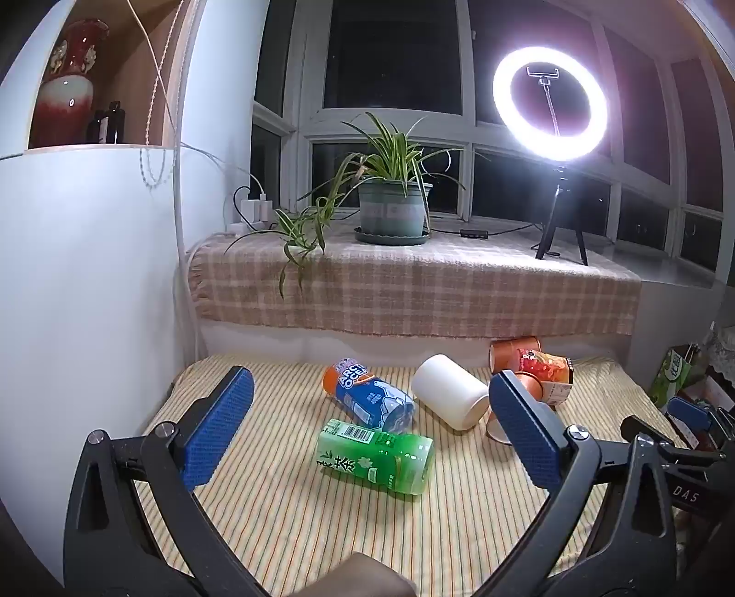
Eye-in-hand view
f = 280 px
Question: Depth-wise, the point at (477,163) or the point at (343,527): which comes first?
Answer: the point at (343,527)

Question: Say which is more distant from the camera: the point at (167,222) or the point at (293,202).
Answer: the point at (293,202)

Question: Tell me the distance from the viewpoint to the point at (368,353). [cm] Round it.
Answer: ~48 cm

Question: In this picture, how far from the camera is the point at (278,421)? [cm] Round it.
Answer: ~34 cm

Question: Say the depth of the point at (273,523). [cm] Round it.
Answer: ~20 cm

